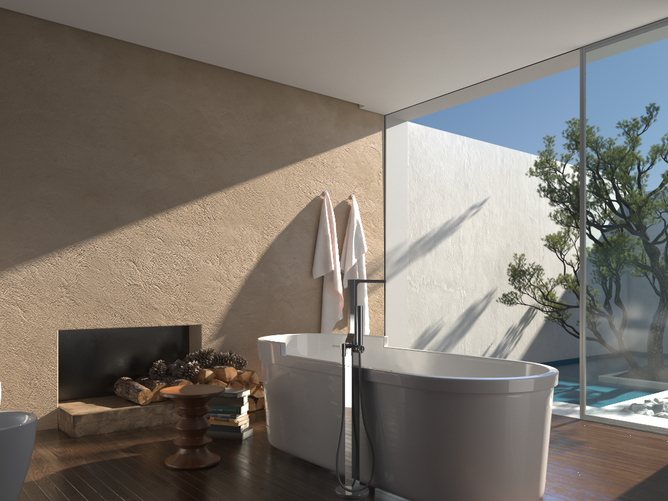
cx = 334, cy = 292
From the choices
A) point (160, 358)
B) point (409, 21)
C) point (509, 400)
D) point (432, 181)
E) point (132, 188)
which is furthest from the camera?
point (432, 181)

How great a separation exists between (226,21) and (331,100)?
1903mm

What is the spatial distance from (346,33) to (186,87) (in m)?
1.49

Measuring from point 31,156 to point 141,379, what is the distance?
1910mm

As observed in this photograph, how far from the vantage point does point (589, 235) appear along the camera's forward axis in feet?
15.1

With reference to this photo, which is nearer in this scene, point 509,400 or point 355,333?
point 509,400

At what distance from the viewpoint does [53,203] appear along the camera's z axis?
4.31 m

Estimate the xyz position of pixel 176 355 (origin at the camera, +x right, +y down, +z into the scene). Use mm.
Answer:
(-1410, 562, 5164)

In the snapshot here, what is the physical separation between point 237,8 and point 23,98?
1685 millimetres

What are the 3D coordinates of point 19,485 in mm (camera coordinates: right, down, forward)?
(-1420, 871, 2608)

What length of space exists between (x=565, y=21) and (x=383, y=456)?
3.42 meters

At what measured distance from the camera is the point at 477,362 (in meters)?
3.41

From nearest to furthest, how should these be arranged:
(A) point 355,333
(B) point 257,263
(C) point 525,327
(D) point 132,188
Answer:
(A) point 355,333, (D) point 132,188, (B) point 257,263, (C) point 525,327

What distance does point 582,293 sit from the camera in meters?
4.65

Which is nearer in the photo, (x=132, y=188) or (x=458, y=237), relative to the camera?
(x=132, y=188)

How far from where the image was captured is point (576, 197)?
6574mm

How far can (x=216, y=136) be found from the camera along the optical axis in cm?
515

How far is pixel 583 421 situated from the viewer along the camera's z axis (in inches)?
180

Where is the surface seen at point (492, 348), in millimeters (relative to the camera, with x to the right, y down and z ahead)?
(2114, 741, 7680)

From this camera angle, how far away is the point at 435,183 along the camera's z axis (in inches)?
274

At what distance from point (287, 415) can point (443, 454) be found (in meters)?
1.20

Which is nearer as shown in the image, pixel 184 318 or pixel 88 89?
pixel 88 89

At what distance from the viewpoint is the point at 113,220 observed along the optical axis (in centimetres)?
458
